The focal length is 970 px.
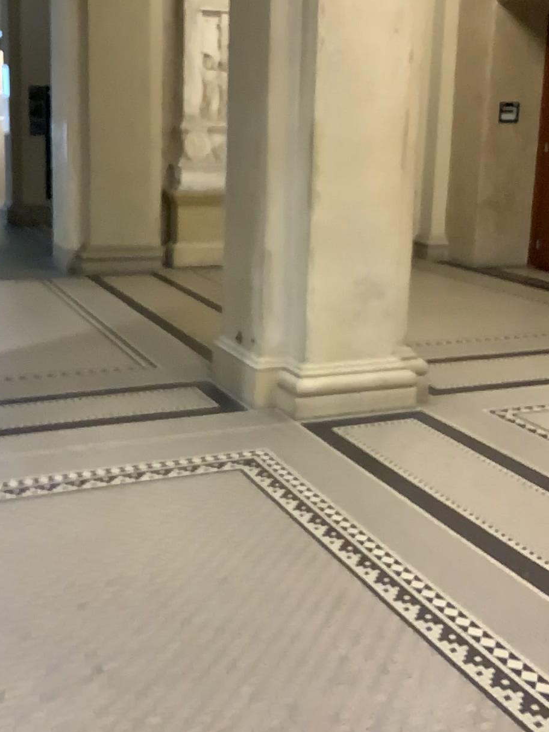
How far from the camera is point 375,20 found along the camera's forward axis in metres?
4.76

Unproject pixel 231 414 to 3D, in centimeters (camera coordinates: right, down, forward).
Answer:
(-22, 24, 496)

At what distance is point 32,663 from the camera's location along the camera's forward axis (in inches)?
109

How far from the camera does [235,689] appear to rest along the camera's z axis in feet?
8.77

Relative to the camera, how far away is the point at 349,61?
4806 millimetres

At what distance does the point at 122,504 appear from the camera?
3.86m

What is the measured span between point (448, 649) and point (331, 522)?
0.91m

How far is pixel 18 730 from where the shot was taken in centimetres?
248

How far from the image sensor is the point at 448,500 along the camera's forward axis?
398 cm

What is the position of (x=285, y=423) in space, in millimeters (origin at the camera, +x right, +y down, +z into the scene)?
(54, 281, 4859)

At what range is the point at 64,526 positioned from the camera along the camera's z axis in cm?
363

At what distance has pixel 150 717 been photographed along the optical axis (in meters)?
2.55

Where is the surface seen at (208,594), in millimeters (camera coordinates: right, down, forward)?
(-211, 728, 3171)
